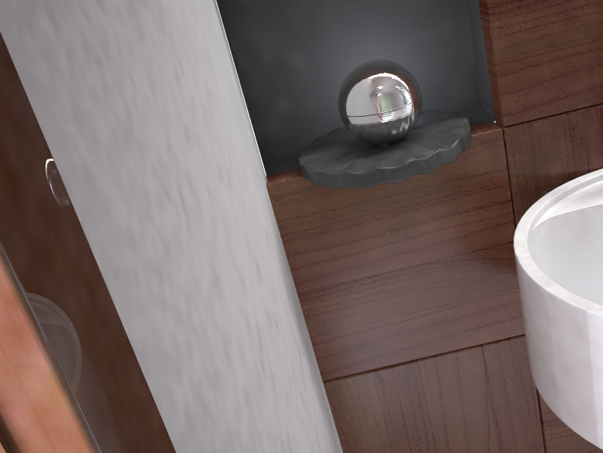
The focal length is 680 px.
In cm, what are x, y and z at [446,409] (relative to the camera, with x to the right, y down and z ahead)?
(22, 28, 104)

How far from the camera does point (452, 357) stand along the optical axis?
100cm

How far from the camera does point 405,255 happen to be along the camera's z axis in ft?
3.06

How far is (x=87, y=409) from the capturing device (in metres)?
0.22

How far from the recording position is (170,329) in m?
0.33

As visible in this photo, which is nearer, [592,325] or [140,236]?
[140,236]

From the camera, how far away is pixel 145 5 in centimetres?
44

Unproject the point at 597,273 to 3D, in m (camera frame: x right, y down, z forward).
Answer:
(0.38, 0.06, 0.86)

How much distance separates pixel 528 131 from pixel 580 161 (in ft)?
0.28

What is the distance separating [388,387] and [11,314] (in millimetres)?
873

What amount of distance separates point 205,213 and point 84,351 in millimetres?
253

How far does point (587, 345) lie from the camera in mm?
633

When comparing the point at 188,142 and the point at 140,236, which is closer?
the point at 140,236

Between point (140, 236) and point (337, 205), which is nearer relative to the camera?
point (140, 236)

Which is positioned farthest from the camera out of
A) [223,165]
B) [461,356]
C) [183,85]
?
[461,356]

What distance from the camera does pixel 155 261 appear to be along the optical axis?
0.33 meters

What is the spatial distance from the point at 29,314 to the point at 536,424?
1.00 m

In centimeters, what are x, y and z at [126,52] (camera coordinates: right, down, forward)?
(-9, -9, 37)

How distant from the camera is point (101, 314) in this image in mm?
246

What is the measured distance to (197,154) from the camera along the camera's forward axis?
19.4 inches

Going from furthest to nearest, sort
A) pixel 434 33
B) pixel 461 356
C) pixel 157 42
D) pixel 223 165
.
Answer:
1. pixel 461 356
2. pixel 434 33
3. pixel 223 165
4. pixel 157 42

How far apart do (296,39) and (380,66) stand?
0.57 feet

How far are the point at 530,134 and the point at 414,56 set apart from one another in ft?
0.64
